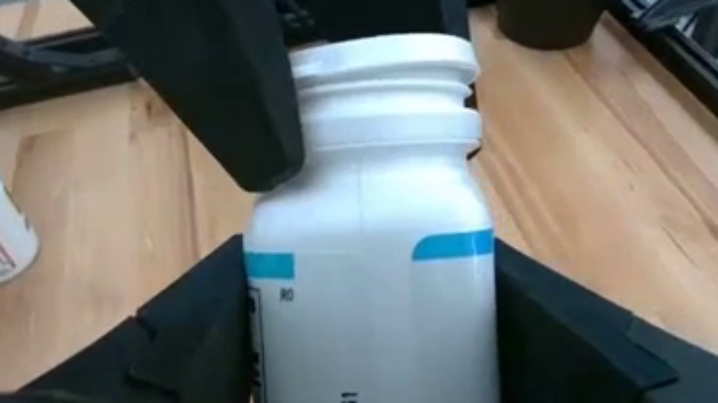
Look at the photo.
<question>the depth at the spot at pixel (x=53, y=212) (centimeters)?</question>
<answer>approximately 45.1 cm</answer>
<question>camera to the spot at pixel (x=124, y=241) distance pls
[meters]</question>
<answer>approximately 0.432 m</answer>
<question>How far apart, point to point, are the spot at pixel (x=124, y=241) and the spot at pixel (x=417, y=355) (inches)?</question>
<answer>approximately 15.2 in</answer>
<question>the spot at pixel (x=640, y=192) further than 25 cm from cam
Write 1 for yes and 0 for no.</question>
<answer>1</answer>
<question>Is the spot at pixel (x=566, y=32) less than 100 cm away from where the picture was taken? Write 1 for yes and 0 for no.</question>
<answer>1</answer>
